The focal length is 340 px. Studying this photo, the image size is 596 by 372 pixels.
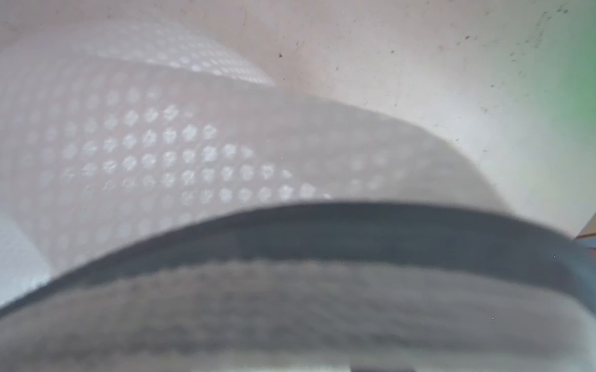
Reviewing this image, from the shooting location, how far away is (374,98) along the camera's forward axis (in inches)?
7.76

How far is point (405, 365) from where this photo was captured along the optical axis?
8.7 centimetres

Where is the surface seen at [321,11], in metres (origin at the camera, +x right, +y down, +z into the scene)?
(0.011, -0.076, 0.151)

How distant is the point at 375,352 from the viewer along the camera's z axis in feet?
0.278

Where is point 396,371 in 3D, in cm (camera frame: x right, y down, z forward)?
(2.0, 3.6, 7.9)

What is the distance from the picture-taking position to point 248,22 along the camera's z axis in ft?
0.445

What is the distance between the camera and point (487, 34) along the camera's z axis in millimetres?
221

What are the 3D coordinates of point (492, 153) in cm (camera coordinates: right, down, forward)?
(16.2, -2.7, 30.2)

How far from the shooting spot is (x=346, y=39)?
16.6 centimetres

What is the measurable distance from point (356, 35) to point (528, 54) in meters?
0.165

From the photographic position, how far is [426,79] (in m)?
0.211

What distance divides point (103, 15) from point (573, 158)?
1.543 ft

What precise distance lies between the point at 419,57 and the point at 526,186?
0.807 feet

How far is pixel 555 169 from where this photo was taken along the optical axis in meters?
0.388

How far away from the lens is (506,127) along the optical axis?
0.954ft

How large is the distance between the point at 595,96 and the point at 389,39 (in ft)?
0.960
